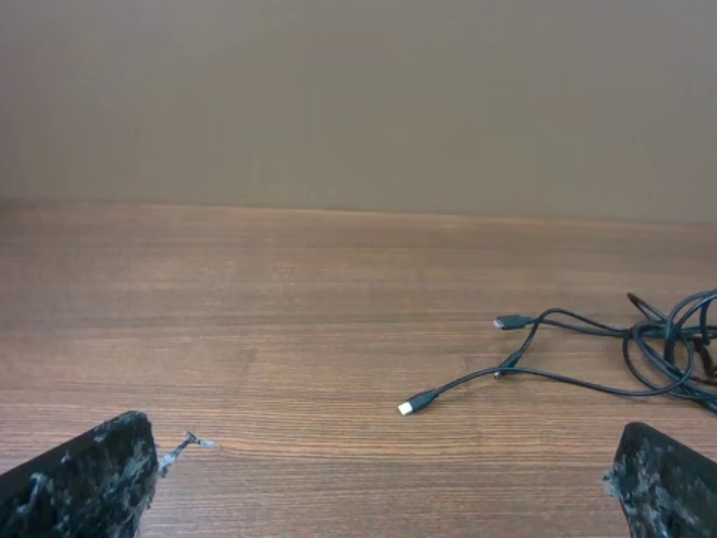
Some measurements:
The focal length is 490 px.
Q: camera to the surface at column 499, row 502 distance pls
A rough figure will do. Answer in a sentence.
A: The distance from the camera to the surface at column 499, row 502 is 269 millimeters.
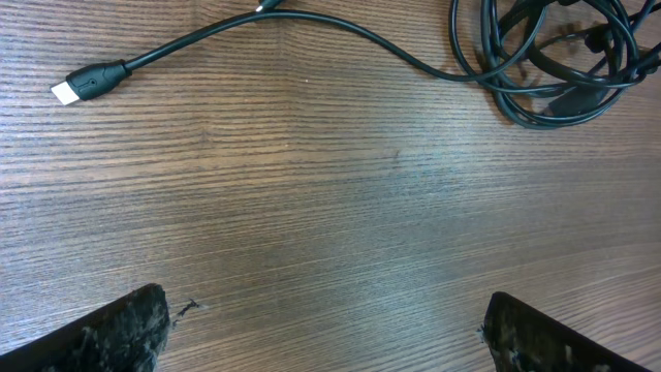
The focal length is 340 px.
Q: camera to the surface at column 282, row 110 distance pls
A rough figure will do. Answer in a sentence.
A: The distance from the camera to the surface at column 282, row 110 is 161 millimeters.
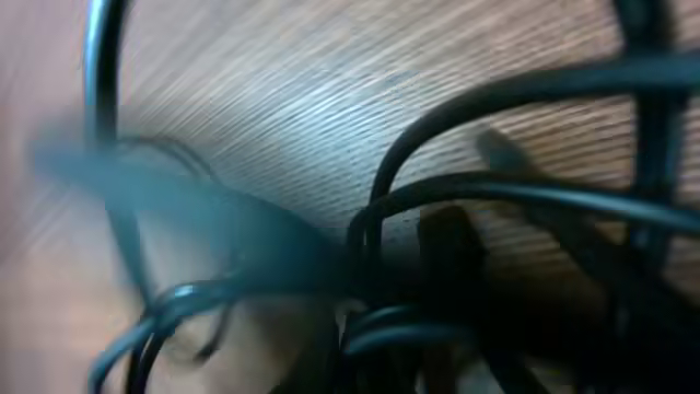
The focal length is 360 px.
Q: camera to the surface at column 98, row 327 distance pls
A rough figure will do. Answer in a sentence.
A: The distance from the camera to the surface at column 98, row 327 is 259 millimeters.
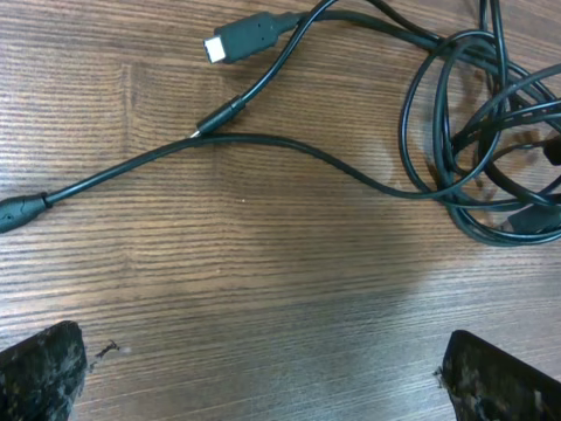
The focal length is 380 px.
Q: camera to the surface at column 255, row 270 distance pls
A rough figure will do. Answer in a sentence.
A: The distance from the camera to the surface at column 255, row 270 is 174 millimeters.
